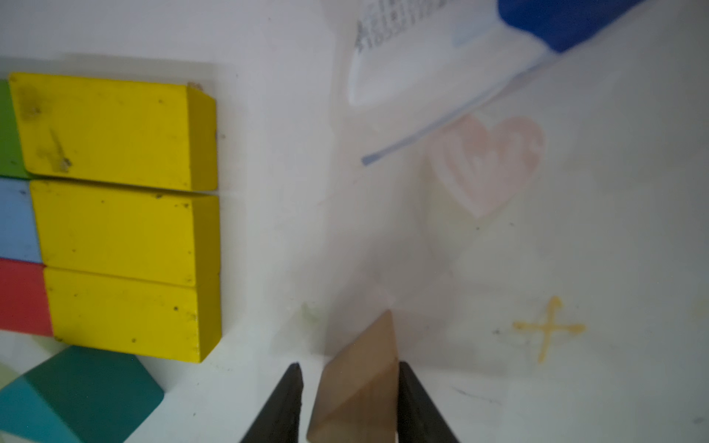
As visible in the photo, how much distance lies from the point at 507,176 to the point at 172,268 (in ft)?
0.410

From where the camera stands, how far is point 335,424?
0.261ft

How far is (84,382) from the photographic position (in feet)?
0.326

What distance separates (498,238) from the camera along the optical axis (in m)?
0.092

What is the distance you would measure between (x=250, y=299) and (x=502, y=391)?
4.52 inches

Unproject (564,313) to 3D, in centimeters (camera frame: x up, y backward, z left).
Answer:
(-3.0, -9.6, -8.4)

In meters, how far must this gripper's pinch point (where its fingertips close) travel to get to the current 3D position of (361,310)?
0.022

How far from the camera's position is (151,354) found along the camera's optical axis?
0.100 m

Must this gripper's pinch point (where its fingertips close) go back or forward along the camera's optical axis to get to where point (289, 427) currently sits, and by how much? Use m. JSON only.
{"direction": "back", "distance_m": 0.022}

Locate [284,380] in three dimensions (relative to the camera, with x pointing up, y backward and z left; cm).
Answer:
(-4.7, -8.3, 2.1)

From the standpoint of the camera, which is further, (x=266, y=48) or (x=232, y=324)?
(x=232, y=324)

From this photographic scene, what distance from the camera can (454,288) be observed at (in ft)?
0.323

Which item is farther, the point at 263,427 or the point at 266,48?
the point at 266,48

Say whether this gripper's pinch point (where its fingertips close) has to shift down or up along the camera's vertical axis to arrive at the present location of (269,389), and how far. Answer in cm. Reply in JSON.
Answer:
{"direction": "down", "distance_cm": 1.9}

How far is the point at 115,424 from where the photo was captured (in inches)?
4.01

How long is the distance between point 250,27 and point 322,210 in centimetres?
6.3

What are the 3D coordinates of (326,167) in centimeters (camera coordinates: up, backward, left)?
(2.2, -9.2, 0.8)

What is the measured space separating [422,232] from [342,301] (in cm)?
4.2

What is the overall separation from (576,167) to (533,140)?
0.69 inches

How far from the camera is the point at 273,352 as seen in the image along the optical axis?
0.370 feet

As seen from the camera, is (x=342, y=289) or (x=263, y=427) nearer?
(x=263, y=427)

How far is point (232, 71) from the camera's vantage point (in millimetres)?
88

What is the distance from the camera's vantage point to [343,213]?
95 millimetres

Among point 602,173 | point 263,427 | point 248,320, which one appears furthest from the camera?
point 248,320

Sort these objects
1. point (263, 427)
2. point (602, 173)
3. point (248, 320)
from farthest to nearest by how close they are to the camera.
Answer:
1. point (248, 320)
2. point (602, 173)
3. point (263, 427)

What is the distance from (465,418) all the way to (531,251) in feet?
0.247

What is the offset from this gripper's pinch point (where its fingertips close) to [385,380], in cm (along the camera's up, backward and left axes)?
(0.4, 1.2, -1.2)
